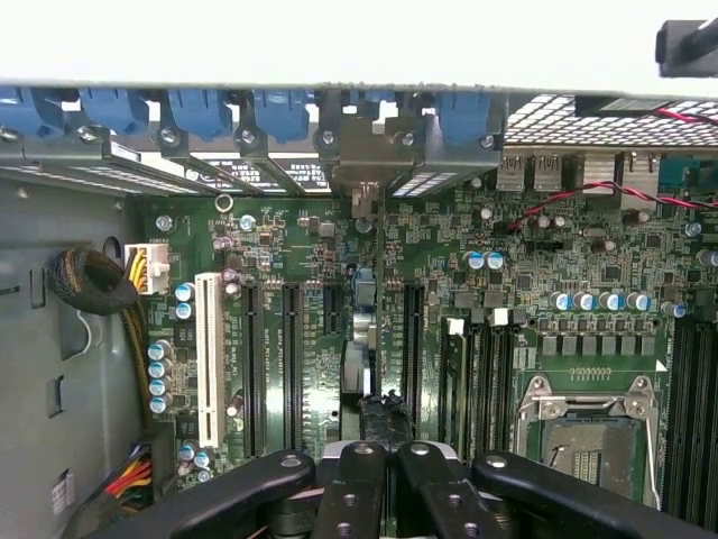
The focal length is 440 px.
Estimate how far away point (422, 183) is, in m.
0.158
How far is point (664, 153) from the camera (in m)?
0.191
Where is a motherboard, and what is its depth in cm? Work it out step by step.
Position in the image: (517, 330)
Edge pixels: (149, 327), (673, 347)
Apparent span = √((673 - 149)² + (347 - 327)²) = 524 px
Actual span ≈ 27.3 cm
Distance = focal length × actual span / apparent span = 440 × 27.3 / 524 = 22.9 cm
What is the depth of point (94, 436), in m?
0.192
